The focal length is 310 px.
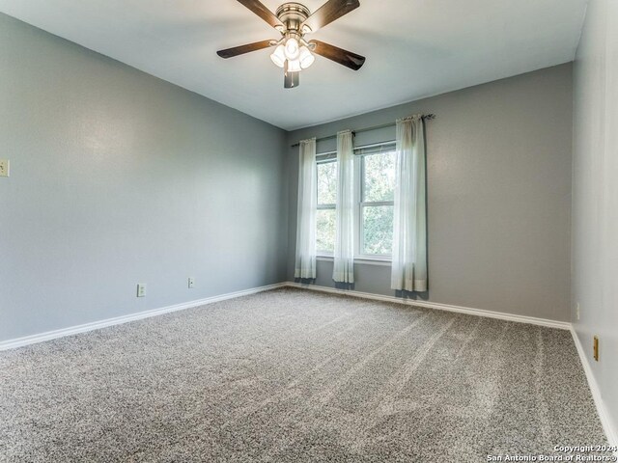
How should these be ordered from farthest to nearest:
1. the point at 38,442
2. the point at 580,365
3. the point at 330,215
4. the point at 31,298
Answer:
the point at 330,215 > the point at 31,298 > the point at 580,365 > the point at 38,442

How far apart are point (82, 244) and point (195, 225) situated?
113 cm

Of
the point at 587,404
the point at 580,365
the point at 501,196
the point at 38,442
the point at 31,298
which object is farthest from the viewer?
the point at 501,196

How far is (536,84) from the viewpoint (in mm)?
2961

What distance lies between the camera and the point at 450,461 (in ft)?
3.76

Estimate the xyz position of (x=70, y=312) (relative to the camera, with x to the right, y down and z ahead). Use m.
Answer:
(-2.01, 0.68, 2.59)

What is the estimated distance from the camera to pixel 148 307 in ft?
10.3

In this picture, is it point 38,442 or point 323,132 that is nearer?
point 38,442

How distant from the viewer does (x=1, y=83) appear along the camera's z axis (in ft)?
7.35

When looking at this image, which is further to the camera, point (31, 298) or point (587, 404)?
point (31, 298)

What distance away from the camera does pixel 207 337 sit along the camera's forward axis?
8.26 feet

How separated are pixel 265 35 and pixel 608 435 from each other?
3.18 meters

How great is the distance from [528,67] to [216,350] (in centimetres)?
373

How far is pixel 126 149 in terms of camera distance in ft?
9.65

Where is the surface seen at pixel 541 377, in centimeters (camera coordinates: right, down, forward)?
(138, 87, 182)

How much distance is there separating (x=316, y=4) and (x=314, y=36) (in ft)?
1.36

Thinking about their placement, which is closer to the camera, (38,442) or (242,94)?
(38,442)

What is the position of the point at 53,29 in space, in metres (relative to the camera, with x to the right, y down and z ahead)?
(-2.02, -1.60, 2.43)

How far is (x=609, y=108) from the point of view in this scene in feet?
4.67

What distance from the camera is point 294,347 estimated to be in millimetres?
2299

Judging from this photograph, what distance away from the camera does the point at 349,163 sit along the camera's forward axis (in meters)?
4.12

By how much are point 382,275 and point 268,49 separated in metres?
2.80

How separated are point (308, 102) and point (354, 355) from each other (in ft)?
9.73
